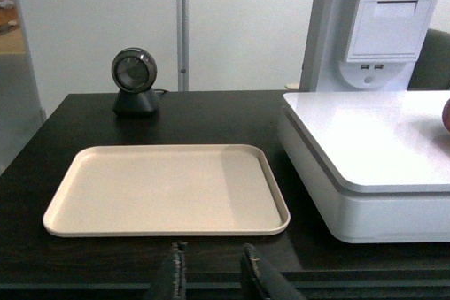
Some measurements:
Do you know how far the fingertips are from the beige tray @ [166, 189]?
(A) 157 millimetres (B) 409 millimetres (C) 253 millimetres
B
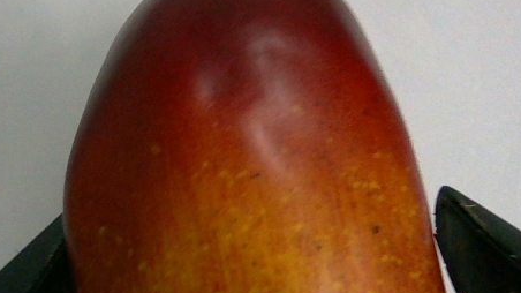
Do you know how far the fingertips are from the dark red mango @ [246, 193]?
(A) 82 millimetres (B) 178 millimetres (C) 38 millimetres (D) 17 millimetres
C
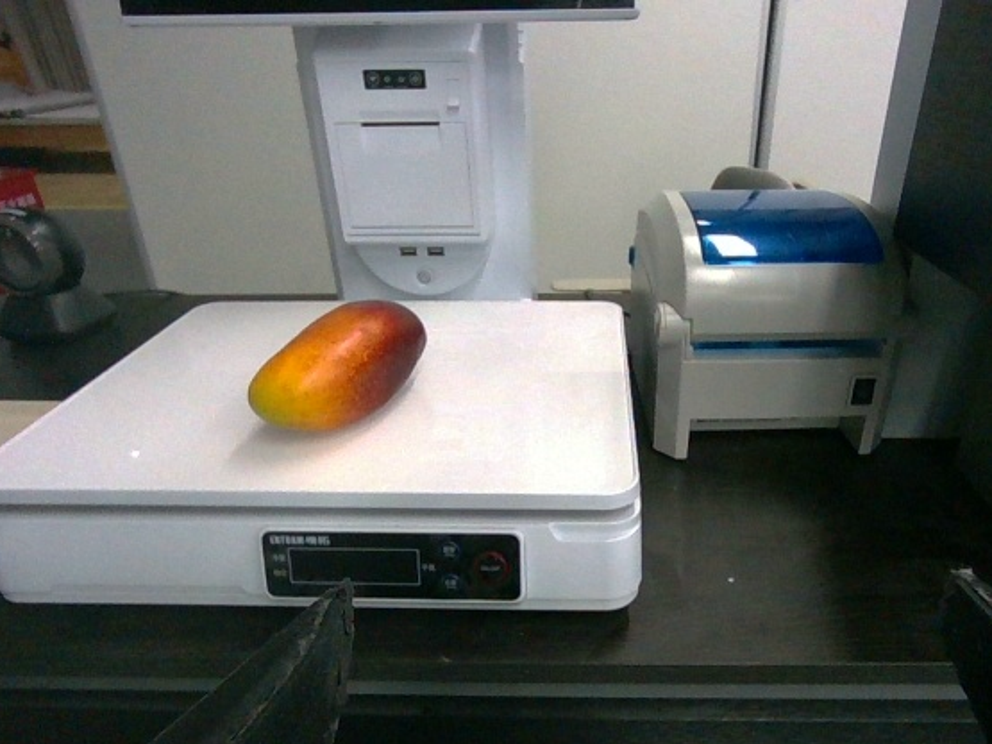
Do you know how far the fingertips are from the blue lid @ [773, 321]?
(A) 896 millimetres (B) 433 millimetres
B
